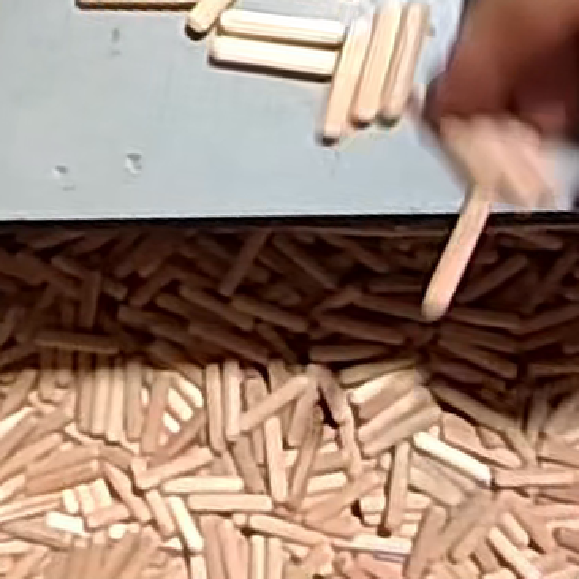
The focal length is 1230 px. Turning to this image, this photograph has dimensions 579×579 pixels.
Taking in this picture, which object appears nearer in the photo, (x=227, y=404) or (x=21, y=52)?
(x=21, y=52)

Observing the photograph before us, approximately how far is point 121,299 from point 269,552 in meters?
0.10

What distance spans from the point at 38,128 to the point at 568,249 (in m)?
0.22

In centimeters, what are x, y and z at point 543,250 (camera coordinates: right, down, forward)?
(9.1, -1.4, 44.6)

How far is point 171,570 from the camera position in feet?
1.44

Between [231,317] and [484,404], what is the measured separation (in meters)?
0.09

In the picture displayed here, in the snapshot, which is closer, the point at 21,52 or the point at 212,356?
the point at 21,52

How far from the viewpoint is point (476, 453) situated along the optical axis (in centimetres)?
44.0

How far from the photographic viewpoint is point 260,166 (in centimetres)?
29.8

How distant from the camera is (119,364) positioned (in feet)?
1.43

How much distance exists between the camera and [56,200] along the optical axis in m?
0.30

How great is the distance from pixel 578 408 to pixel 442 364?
0.06m

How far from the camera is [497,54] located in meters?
0.26

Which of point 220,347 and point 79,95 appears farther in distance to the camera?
point 220,347

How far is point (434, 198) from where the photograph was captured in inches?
11.71

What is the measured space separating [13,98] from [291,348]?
0.17 meters

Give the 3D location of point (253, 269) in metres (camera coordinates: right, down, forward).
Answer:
(-0.013, -0.007, 0.432)

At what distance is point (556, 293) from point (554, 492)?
0.07 meters

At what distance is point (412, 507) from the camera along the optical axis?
436 millimetres

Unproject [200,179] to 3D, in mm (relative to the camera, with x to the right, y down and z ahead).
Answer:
(-22, -27, 297)

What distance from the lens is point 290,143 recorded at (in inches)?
11.70
